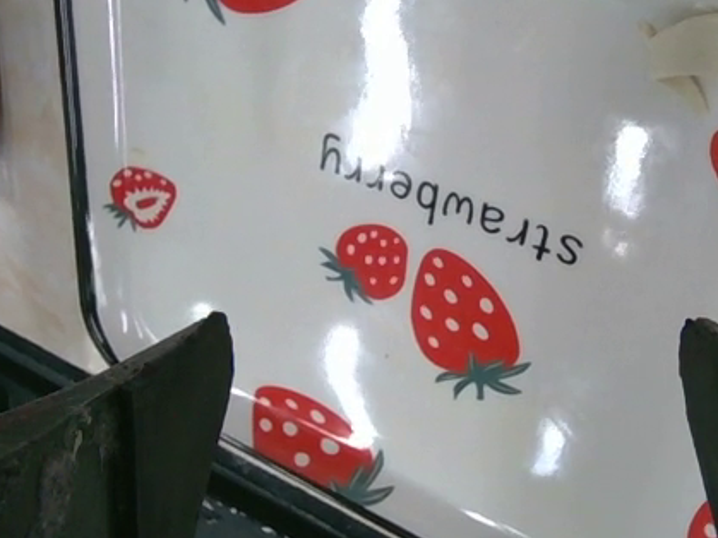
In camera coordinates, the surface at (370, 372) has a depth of 32.6 centimeters.
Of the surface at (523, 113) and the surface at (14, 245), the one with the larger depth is the surface at (14, 245).
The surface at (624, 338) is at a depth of 25.0 centimeters.
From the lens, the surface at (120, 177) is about 36.1 centimeters away.
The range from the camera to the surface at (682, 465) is 25.8 centimeters.
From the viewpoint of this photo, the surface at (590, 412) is 27.2 centimeters away.
